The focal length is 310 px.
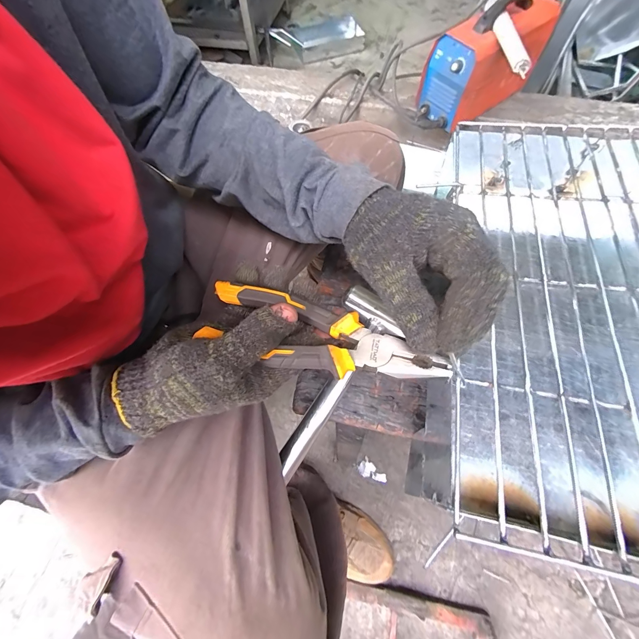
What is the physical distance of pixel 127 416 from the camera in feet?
0.743

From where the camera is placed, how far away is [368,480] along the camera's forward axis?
679 millimetres

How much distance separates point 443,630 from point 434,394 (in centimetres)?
53.4

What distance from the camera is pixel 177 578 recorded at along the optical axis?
0.747ft

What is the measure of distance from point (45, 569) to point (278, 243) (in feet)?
2.905

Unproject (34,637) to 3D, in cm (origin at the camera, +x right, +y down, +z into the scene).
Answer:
(-56.9, 63.2, 63.6)

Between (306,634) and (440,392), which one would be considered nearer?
(306,634)

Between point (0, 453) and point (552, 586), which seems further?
point (552, 586)

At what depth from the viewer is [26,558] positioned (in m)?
0.725

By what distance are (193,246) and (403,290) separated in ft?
0.980

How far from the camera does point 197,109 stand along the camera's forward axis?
10.55 inches

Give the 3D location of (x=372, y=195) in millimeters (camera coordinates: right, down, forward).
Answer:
(40, -94, 233)

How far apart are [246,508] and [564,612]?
2.301 feet

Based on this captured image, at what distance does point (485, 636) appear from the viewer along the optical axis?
0.552 m

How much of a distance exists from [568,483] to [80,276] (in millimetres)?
380

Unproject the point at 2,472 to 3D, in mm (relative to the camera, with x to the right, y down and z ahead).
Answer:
(-232, 111, 229)

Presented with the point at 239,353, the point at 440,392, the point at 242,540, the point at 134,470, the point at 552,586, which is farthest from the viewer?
the point at 552,586

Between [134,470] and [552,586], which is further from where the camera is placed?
[552,586]

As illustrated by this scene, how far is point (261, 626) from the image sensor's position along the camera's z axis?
213 mm

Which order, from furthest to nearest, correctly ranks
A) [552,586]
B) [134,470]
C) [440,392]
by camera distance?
[552,586] → [440,392] → [134,470]

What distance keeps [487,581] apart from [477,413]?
543mm

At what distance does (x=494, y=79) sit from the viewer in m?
0.766

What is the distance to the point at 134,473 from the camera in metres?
0.269
